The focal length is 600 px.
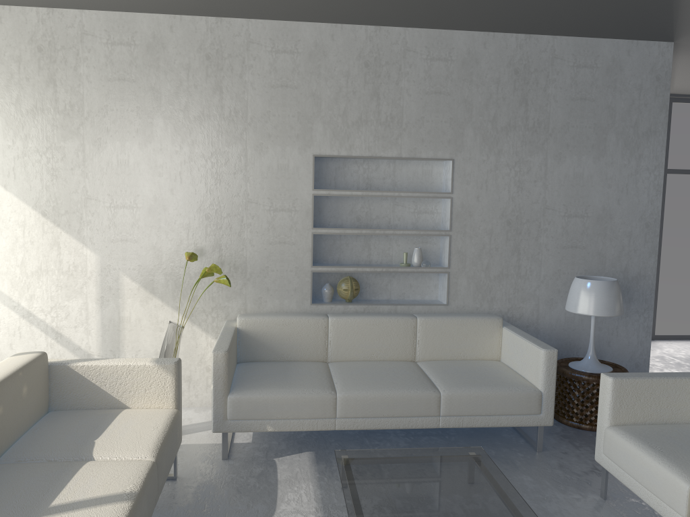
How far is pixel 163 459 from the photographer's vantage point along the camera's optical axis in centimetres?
243

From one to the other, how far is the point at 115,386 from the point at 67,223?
54.3 inches

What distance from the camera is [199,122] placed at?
3.77 m

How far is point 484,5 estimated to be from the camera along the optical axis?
3.37 meters

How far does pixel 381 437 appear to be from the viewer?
3509mm

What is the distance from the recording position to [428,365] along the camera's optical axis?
3.72 m

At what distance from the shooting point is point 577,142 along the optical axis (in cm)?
404

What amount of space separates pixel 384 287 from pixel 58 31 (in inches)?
104

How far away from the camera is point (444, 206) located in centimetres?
414

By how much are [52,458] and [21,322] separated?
1762mm

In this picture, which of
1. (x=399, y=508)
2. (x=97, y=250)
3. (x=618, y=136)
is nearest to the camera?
(x=399, y=508)

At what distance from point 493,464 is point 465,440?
75cm

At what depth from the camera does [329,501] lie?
109 inches

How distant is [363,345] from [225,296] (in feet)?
3.12

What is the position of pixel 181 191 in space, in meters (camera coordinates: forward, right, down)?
(3.80, -1.04, -0.43)

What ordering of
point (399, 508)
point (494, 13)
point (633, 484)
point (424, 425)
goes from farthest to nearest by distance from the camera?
point (494, 13)
point (424, 425)
point (633, 484)
point (399, 508)

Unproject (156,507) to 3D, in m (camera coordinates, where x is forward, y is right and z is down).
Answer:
(2.67, -0.84, 1.11)

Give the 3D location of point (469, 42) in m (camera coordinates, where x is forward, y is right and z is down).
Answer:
(3.90, 0.81, -1.41)

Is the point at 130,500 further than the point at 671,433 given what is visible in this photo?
No

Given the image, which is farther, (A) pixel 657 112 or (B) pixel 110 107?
(A) pixel 657 112

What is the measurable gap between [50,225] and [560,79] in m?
3.44

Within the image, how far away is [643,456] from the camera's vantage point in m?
2.49

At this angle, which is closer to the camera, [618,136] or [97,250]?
[97,250]
